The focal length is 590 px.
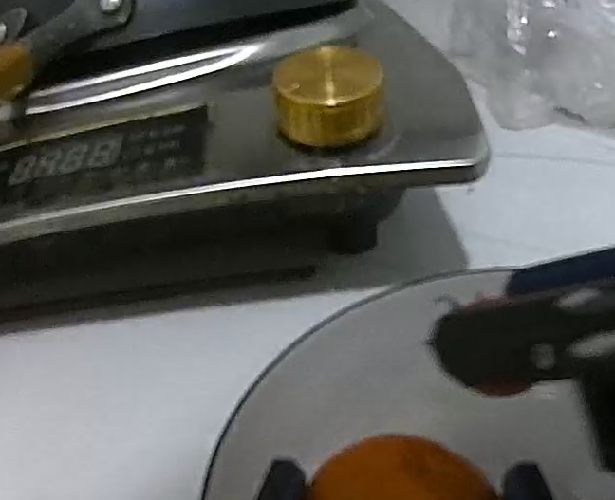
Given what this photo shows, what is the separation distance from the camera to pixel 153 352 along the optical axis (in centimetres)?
22.4

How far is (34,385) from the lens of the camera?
0.707ft

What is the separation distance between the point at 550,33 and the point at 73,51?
0.30 metres

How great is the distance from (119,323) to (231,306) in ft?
0.17

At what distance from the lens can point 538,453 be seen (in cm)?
15.1

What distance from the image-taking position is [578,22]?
335 mm

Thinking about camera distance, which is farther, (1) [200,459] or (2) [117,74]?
(2) [117,74]

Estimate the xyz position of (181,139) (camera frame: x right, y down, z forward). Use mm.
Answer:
(-49, -43, 218)

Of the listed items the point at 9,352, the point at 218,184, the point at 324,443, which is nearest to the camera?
the point at 324,443

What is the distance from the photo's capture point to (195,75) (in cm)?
25.7

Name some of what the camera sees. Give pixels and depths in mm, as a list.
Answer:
- round silver plate [310, 377]: 163 mm

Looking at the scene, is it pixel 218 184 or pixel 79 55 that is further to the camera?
pixel 79 55

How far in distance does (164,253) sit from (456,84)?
0.478 ft

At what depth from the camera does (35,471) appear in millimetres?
177

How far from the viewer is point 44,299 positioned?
0.850 ft

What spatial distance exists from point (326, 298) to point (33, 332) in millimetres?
137

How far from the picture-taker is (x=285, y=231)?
254 millimetres

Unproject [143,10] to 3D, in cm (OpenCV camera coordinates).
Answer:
(-9.2, -13.1, 29.1)
